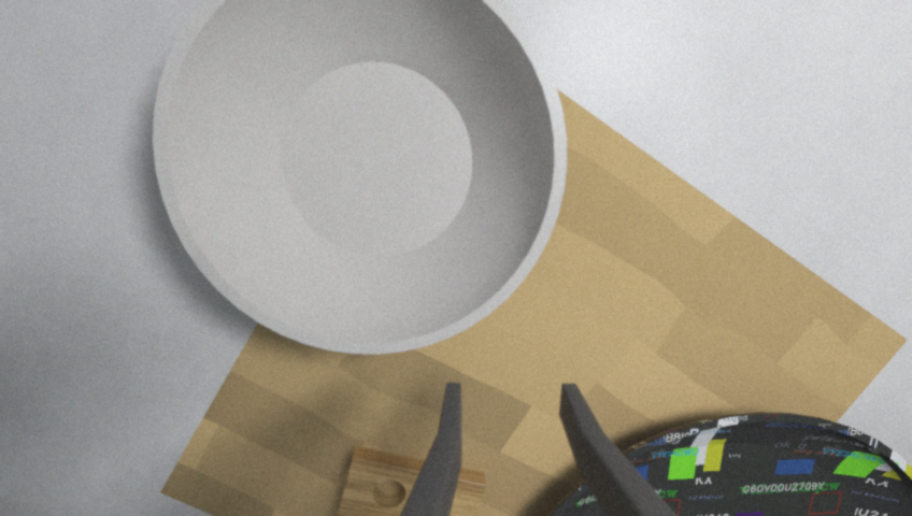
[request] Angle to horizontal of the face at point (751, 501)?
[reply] around 0 deg
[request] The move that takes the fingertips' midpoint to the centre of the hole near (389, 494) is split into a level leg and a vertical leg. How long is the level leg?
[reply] around 0.108 metres
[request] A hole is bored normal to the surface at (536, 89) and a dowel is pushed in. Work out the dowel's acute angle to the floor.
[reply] around 20 deg
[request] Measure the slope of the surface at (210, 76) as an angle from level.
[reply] around 60 deg
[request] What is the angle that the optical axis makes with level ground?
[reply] around 76 deg
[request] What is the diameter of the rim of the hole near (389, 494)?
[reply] around 0.018 metres
